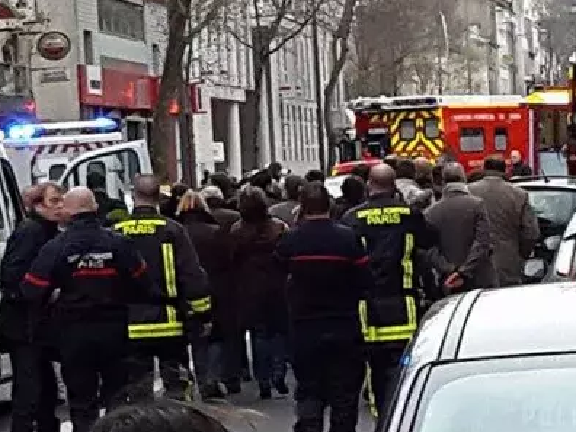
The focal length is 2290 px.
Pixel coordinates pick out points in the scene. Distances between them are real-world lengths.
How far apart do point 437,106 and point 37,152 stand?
46.1 ft

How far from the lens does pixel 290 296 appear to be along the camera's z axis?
39.4 ft

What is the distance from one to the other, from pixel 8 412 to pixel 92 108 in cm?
3956

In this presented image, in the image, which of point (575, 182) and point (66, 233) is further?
point (575, 182)

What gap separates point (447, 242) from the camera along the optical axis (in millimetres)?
15829

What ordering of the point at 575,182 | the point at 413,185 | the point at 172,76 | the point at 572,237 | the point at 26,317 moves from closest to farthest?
the point at 572,237 → the point at 26,317 → the point at 413,185 → the point at 575,182 → the point at 172,76

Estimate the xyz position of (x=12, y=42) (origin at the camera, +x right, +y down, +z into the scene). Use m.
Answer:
(-6.33, -3.98, 52.59)

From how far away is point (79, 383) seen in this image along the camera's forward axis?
40.0ft

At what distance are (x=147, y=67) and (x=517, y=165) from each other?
28.5 meters

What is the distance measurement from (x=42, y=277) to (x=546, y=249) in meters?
7.20

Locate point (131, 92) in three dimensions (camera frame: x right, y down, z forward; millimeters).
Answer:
(-4268, -3375, 62540)

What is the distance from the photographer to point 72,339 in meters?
12.1

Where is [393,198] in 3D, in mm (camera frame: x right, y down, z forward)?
(608, -101, 13247)

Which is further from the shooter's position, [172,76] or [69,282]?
[172,76]

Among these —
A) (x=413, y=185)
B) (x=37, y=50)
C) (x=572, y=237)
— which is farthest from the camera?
(x=37, y=50)

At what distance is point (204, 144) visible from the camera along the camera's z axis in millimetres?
73889

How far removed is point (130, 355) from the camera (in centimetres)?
1247

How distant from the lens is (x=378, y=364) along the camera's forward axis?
12.7m

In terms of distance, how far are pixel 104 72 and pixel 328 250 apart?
156 feet

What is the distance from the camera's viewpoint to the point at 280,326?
17554 millimetres

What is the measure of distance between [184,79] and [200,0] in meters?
2.51

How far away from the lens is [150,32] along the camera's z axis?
67721mm

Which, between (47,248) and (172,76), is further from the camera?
(172,76)
